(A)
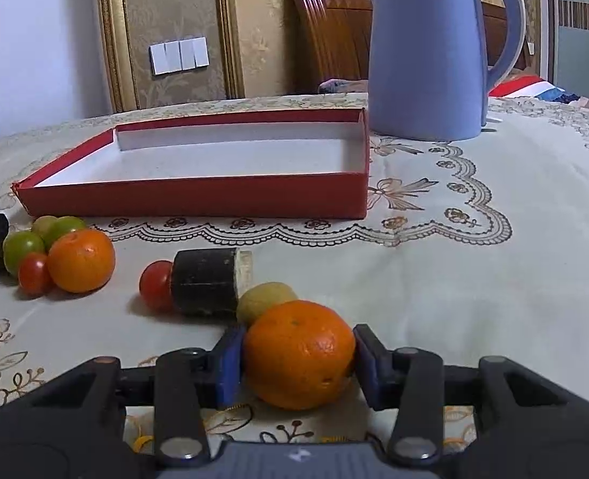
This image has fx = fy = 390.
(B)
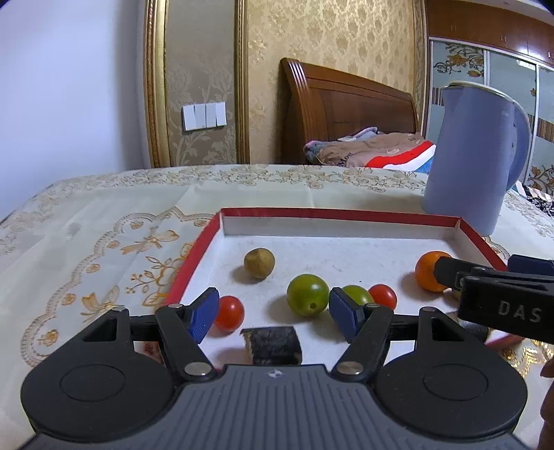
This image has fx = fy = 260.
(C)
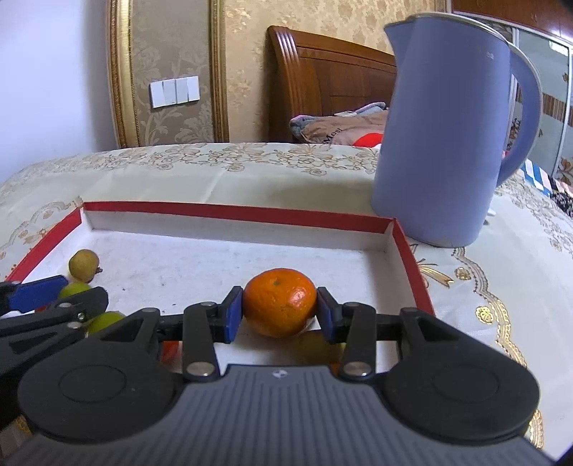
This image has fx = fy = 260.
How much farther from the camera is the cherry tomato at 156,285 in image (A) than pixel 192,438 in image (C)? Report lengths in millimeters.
159 mm

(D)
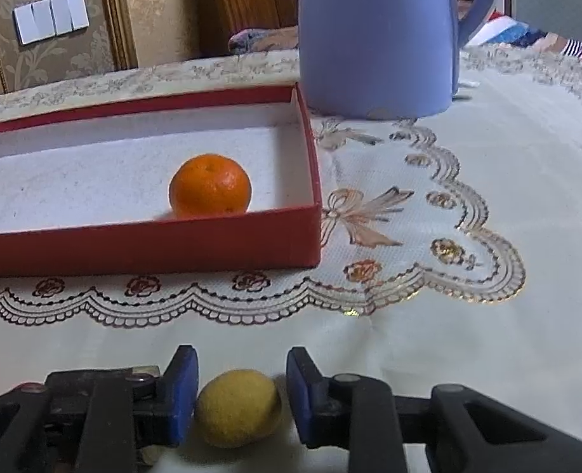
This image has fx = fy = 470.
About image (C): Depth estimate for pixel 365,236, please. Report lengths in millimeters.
~219 mm

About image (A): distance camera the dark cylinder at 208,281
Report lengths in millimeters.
~181 mm

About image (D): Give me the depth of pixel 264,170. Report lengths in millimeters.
~314 mm

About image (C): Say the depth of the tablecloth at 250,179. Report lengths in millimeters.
~357 mm

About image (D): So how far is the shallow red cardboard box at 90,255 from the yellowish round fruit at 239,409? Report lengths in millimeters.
~131 mm

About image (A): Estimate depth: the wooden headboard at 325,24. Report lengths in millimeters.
~1222 mm

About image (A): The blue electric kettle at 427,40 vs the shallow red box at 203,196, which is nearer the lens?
the shallow red box

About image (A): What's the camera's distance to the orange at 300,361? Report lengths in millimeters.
~113 mm

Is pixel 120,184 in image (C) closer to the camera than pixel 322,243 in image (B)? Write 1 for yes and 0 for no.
0

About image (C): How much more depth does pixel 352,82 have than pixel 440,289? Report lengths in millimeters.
~1020 mm

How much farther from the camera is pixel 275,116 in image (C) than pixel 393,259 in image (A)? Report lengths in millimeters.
849 mm

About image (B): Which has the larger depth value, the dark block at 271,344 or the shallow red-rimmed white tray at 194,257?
the shallow red-rimmed white tray

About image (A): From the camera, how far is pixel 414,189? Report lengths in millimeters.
~310 mm

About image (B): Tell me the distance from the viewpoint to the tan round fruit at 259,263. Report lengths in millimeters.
~230 mm

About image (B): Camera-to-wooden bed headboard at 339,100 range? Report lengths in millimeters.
~1263 mm

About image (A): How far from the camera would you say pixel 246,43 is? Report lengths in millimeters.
~1189 mm

